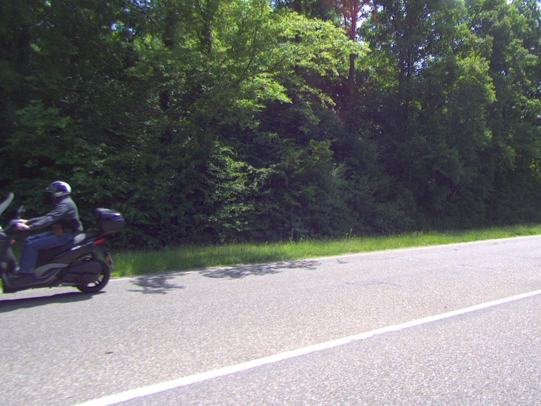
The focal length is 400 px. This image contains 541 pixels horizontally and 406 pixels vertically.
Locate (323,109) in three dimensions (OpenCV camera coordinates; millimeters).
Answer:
(2689, -4521, 19759)

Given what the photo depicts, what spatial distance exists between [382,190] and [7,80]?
1413 centimetres

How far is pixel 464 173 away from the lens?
19.3 m

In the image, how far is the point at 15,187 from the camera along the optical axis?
10.8 metres

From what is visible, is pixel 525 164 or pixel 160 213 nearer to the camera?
pixel 160 213

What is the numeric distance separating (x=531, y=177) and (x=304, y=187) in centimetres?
2148

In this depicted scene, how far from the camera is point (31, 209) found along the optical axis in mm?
12281

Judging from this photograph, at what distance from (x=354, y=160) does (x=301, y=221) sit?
4600 millimetres

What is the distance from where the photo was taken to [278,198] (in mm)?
14856

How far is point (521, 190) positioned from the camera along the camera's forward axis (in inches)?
1043

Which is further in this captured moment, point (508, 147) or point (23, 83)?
point (508, 147)

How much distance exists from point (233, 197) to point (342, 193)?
474cm

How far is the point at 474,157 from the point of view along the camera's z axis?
21.7 m

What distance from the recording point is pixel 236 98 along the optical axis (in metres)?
12.8

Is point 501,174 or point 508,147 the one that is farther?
point 501,174

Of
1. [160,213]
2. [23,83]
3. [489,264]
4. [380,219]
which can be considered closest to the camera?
[160,213]

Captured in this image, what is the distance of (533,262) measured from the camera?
855 centimetres

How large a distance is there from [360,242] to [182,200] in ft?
18.6

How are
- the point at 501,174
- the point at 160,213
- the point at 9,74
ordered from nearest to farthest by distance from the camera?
the point at 160,213 < the point at 9,74 < the point at 501,174

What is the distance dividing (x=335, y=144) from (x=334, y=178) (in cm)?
440

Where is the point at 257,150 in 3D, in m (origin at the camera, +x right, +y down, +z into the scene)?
(-0.58, -2.33, 18.46)

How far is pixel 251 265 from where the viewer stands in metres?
8.58

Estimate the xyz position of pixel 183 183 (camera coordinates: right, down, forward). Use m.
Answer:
(-2.75, -0.60, 12.99)
